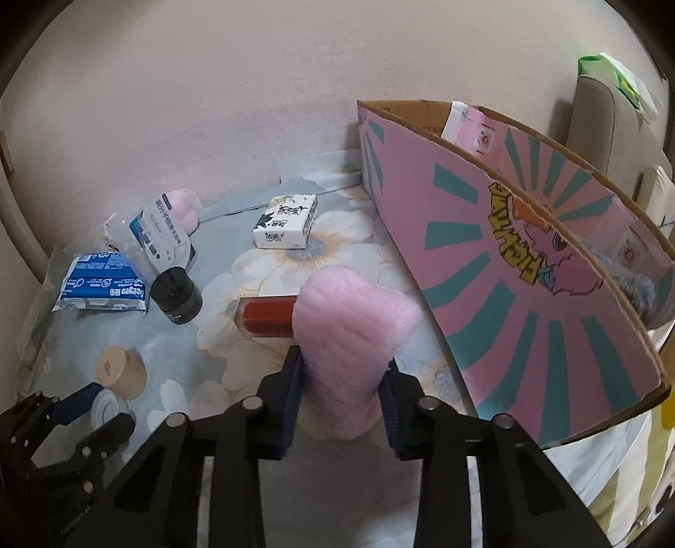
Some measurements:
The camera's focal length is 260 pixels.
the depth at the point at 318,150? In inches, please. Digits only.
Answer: 10.2
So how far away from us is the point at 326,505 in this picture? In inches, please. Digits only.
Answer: 3.8
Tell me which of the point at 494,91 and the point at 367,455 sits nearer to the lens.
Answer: point at 367,455
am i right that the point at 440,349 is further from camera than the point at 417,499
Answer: Yes
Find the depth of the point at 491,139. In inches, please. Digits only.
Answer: 9.3
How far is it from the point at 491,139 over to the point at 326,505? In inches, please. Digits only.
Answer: 14.5
